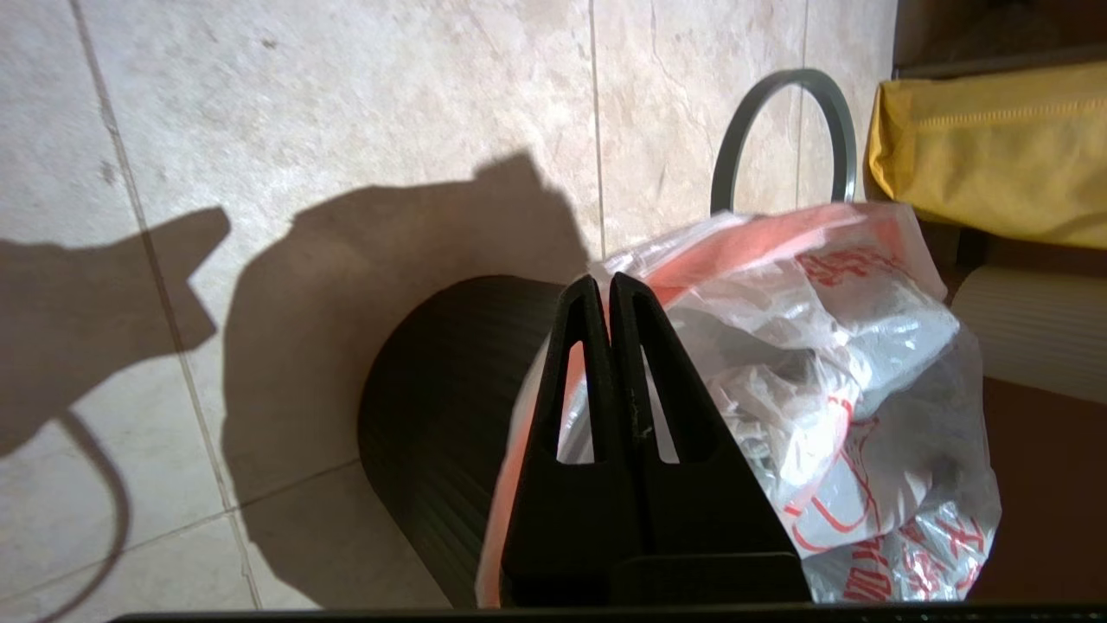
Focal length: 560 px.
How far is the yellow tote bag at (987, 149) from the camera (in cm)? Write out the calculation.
True size ≈ 17.5 cm
Opposite edges: (987, 76), (987, 231)
Apparent size = 231 - 76 = 155 px
Distance = focal length · true size / apparent size = 560 · 17.5 / 155 = 63.2 cm
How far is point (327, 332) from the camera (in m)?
0.35
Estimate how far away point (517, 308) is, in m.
0.31
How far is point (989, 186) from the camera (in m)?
0.62
